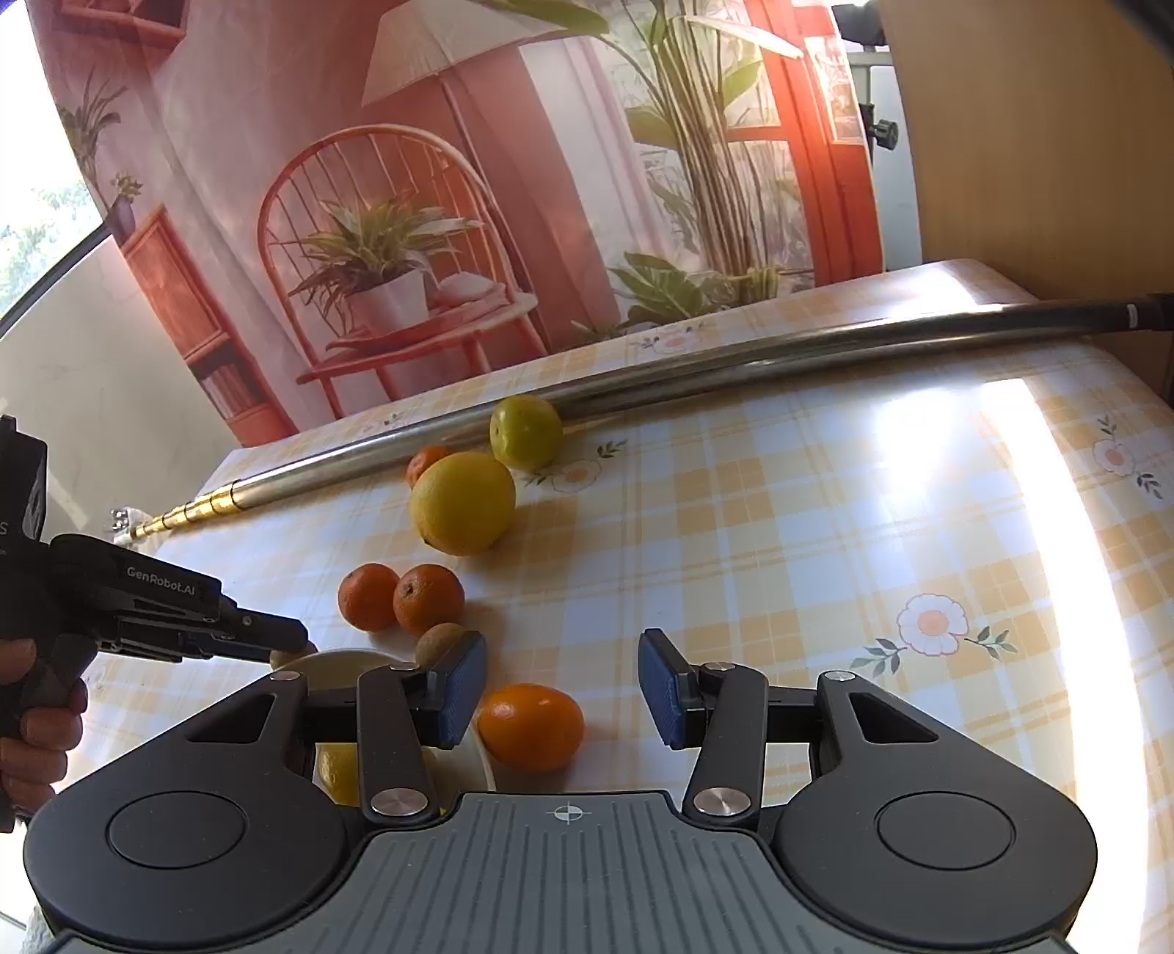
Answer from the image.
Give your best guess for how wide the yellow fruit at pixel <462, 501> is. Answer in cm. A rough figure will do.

6

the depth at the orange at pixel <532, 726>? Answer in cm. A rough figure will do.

18

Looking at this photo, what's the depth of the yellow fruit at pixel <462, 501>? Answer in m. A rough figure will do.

0.28

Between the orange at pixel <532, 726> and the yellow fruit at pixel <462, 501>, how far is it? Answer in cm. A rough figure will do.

13

